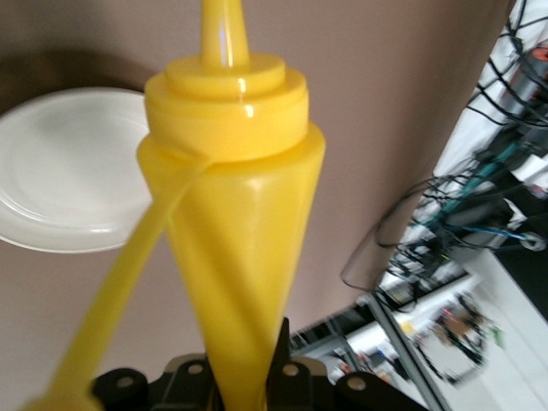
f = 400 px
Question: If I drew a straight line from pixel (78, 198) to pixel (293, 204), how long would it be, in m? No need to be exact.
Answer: Roughly 0.35 metres.

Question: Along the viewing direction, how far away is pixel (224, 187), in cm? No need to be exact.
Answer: It's 8 centimetres away.

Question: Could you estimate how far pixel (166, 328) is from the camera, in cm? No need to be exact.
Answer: 77 centimetres from the camera.

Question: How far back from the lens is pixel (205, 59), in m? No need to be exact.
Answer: That's 0.08 metres.

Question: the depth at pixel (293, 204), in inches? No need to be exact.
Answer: It's 3 inches away.

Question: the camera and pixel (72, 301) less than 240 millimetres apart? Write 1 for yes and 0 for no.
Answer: 0

